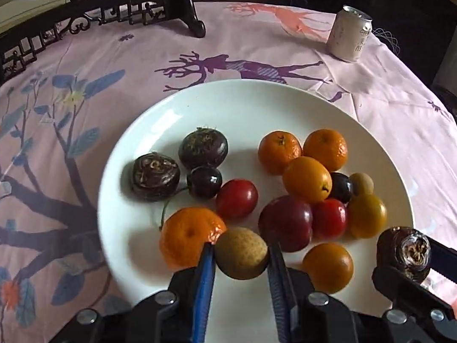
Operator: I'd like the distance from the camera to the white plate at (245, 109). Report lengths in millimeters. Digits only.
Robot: 258
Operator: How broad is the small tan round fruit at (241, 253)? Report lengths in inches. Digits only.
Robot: 0.9
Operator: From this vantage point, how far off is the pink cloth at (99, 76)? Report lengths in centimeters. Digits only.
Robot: 28.9
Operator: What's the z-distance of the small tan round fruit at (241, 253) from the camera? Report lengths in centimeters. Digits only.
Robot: 11.0
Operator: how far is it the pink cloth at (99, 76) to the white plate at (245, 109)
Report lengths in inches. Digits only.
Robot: 8.1
